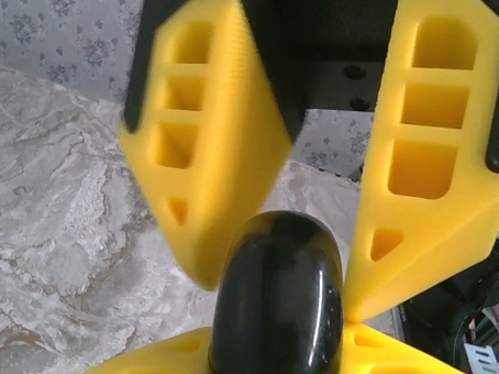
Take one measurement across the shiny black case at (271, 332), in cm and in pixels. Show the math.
Physical span: about 2.0 cm
Edge pixels: (212, 328), (341, 337)
Span in the image = sqrt((341 - 212)^2 + (337 - 328)^2) = 129 px
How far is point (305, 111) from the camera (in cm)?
15.4
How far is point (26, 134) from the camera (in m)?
0.534
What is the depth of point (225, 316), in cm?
6.5
